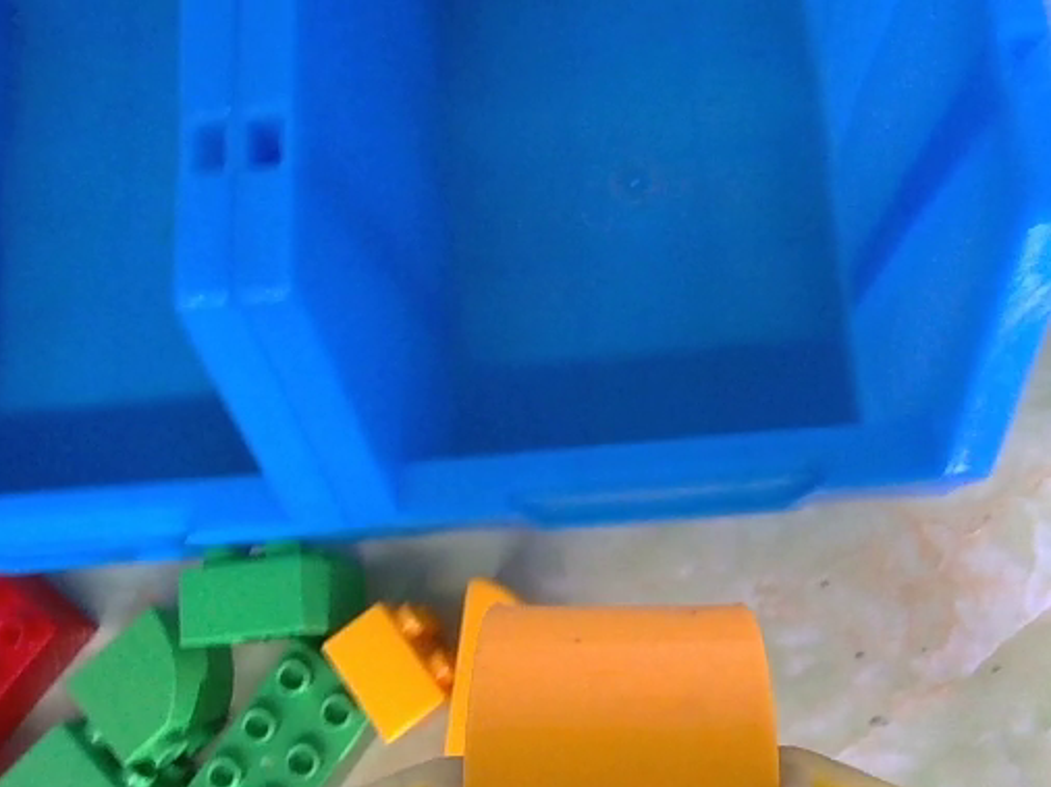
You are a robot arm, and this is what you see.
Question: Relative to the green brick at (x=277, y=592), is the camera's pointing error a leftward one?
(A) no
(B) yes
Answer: A

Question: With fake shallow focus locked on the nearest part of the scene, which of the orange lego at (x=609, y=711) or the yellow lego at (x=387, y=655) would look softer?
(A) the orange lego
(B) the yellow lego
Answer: B

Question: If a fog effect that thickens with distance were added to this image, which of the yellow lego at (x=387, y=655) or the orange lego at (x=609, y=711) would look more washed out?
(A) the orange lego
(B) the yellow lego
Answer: B

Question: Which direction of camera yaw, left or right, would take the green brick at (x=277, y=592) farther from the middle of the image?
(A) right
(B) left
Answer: A

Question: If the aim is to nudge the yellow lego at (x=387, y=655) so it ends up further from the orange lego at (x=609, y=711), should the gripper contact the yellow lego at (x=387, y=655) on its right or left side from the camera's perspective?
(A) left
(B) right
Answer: B

